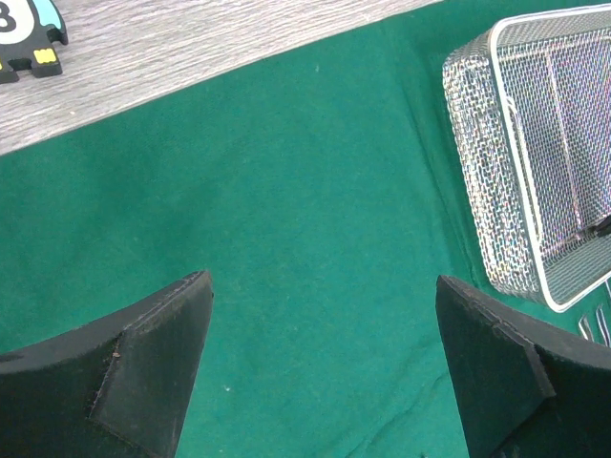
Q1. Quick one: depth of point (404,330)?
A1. 354 mm

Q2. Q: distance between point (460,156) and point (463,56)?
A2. 83 mm

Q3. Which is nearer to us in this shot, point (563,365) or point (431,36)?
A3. Point (563,365)

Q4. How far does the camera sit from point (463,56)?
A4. 318 mm

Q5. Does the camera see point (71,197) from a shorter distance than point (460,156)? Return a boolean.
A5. True

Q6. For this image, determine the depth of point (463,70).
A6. 322 mm

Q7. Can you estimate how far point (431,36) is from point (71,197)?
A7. 317 mm

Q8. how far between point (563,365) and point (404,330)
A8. 299 mm

